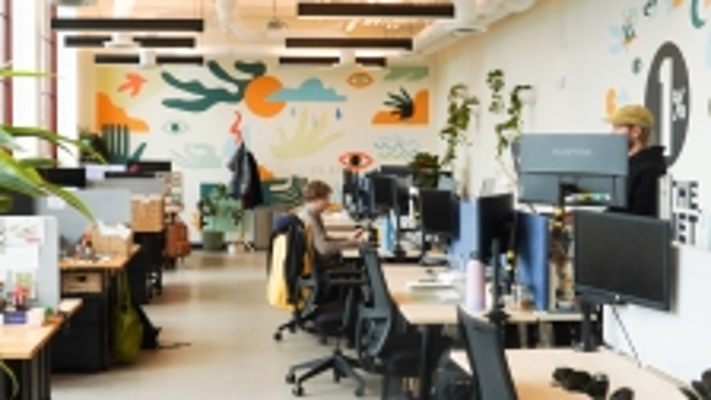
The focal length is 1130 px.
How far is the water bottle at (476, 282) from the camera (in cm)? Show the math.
Edges: (478, 258), (473, 313)
Real size ~ 28.4 cm
Size in the image = sqrt((478 - 473)**2 + (313 - 258)**2) = 55 px
Distance = focal length * real size / size in the image = 1130 * 28.4 / 55 = 583.5 cm
